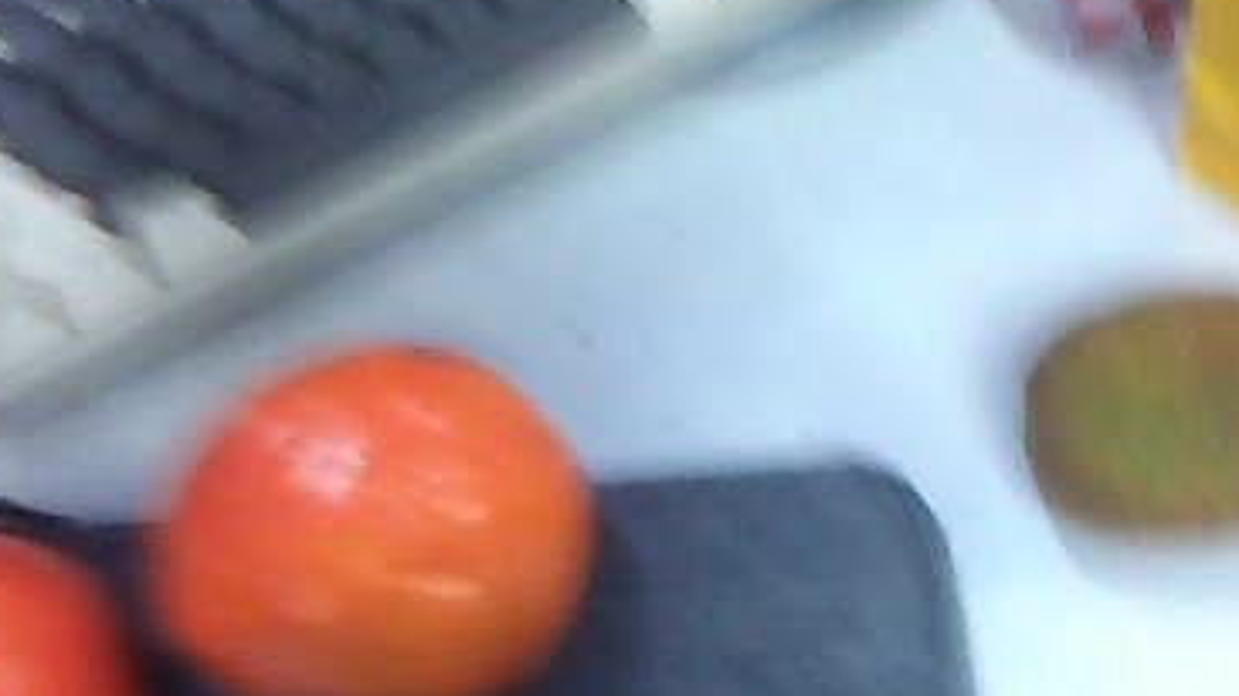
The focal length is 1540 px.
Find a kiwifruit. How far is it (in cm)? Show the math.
Location: (1186, 412)
Endpoints: (1186, 290), (1186, 541)
Size in the image = 541 - 290 = 251 px
Real size: about 5.4 cm
Depth = focal length * real size / size in the image = 1540 * 5.4 / 251 = 33.1 cm
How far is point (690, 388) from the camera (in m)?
0.395
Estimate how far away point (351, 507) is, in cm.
27.8
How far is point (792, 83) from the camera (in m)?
0.456
